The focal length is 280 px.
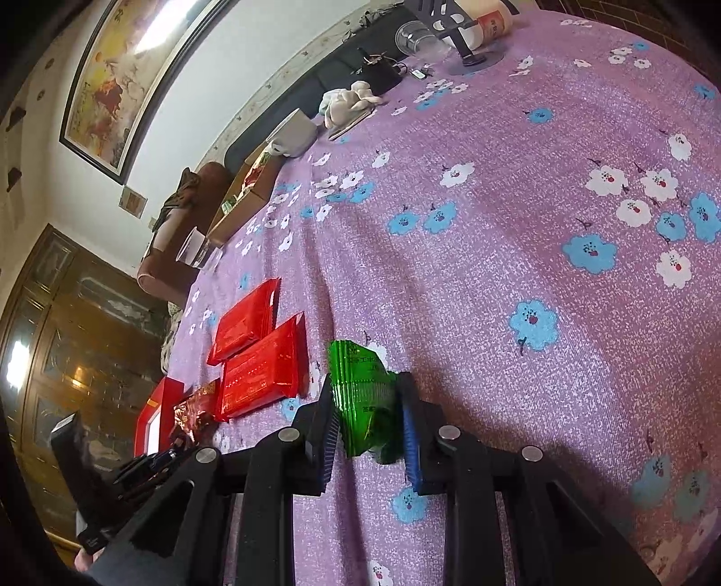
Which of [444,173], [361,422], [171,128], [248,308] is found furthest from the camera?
[171,128]

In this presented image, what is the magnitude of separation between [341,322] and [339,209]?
11.3cm

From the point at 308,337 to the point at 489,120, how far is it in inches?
8.51

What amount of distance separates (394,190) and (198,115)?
1.91 meters

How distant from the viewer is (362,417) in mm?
92

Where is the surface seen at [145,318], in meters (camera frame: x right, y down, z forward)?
(-2.608, 0.090, 2.484)

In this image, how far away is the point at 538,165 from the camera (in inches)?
4.86

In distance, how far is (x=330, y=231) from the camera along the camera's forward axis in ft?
0.73

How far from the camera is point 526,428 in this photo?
0.275ft

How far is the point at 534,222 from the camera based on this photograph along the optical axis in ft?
0.38

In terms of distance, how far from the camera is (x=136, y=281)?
2459mm

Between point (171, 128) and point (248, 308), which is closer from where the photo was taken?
point (248, 308)

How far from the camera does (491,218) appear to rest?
0.434 feet

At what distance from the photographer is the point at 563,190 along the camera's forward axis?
0.11 m

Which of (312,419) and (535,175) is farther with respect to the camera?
(535,175)

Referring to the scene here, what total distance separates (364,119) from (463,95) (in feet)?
0.54

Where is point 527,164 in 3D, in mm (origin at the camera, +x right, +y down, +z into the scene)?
(95, -87, 129)
